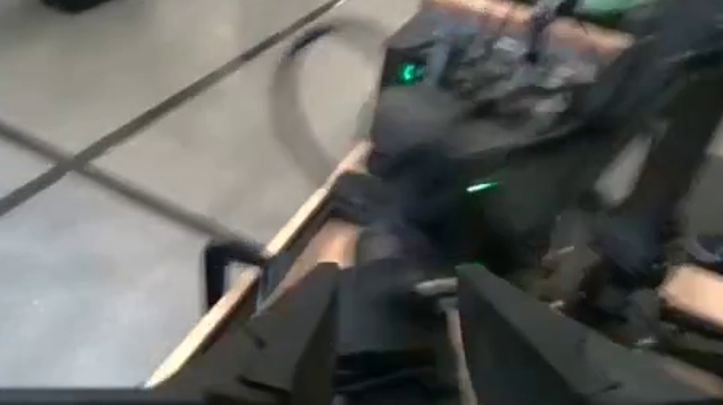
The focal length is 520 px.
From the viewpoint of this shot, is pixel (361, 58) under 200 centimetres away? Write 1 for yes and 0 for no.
0
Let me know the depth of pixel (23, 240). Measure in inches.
66.6 inches
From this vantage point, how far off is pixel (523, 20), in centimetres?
146.6 centimetres
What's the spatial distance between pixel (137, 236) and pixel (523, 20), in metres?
1.413 metres
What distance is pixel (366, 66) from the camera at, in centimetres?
284.4 centimetres
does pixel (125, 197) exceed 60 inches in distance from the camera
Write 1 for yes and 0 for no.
1
